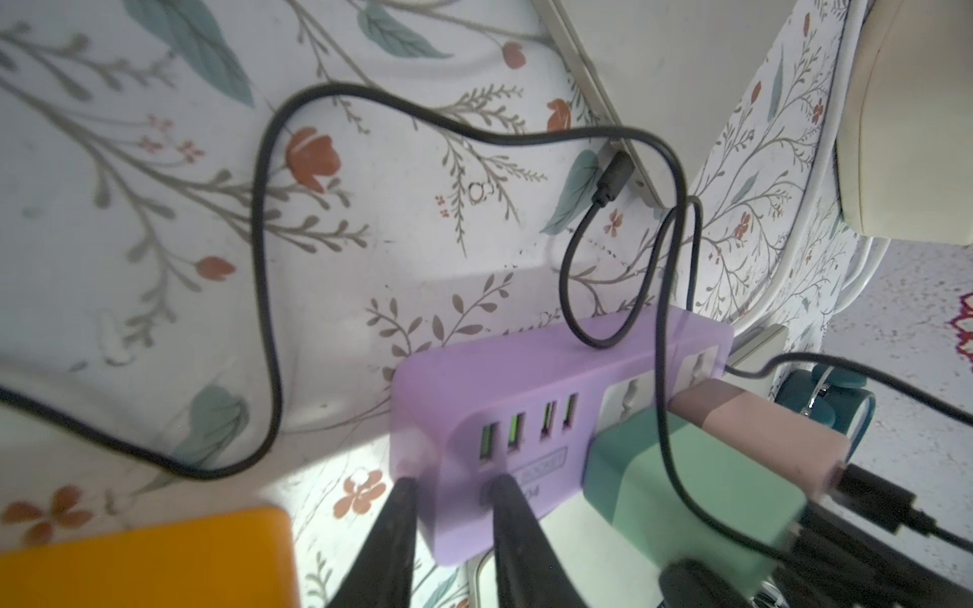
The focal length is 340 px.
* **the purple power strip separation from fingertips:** 30 millimeters.
